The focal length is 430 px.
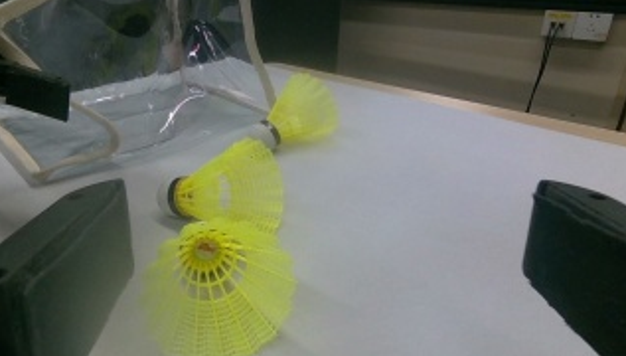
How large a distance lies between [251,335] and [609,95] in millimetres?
1582

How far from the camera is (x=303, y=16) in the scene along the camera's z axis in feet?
4.356

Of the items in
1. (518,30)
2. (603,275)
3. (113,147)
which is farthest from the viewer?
(518,30)

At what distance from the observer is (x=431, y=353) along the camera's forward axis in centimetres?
19.2

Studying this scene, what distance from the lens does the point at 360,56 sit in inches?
76.02

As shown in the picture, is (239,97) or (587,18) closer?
(239,97)

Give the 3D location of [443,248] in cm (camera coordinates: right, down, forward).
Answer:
(7.7, 4.1, 26.0)

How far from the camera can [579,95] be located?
1450mm

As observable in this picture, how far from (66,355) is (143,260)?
0.189 metres

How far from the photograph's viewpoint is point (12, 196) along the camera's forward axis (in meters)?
0.308

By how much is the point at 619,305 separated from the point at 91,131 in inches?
17.24

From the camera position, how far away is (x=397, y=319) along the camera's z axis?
20.9 centimetres

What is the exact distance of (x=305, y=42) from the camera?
1369 millimetres

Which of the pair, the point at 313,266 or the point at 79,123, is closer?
the point at 313,266

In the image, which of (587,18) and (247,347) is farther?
(587,18)

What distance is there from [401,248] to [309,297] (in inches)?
2.73

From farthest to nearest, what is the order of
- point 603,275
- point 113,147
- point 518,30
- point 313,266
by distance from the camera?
1. point 518,30
2. point 113,147
3. point 313,266
4. point 603,275

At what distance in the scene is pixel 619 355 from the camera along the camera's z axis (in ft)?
0.224

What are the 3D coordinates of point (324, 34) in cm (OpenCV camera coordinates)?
(3.9, -48.3, 143.6)

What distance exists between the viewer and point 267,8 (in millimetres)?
1206

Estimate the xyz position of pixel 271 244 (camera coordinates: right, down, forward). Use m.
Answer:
(-0.018, 0.029, 0.187)

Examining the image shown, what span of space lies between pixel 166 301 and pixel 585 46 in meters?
1.593

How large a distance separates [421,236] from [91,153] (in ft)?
0.878
